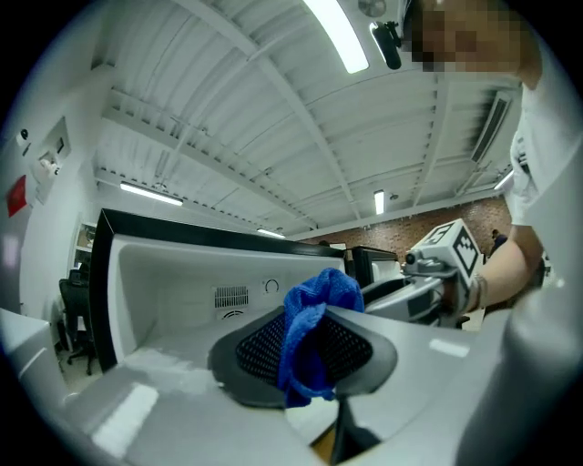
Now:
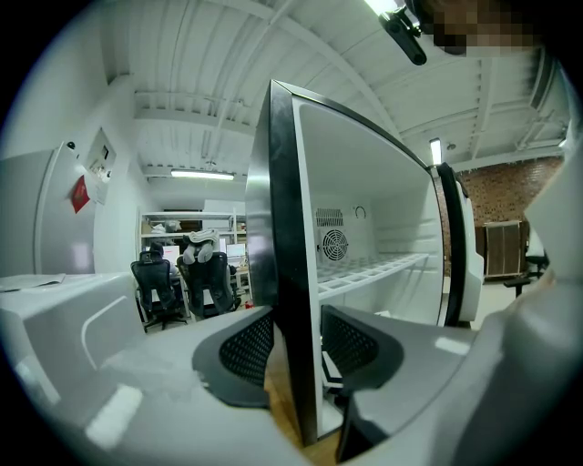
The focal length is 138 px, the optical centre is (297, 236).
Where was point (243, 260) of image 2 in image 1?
hidden
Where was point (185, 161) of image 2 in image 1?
[138, 175]
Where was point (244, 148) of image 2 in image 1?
[199, 177]
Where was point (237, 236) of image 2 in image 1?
hidden
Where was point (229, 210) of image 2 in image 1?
hidden
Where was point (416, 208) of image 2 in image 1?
hidden
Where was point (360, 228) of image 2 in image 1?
[269, 304]
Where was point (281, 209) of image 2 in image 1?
moved
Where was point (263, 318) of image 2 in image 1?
on the gripper
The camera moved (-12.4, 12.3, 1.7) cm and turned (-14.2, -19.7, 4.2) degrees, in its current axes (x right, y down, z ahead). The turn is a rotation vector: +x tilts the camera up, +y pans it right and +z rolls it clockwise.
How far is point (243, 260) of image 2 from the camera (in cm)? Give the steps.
Match in image 1: hidden, so can't triangulate
Depth by eye ~ 239.4 cm
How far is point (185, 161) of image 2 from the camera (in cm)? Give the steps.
Match in image 1: (138, 175)
Lens distortion: too large to triangulate
Depth by eye ~ 213.9 cm
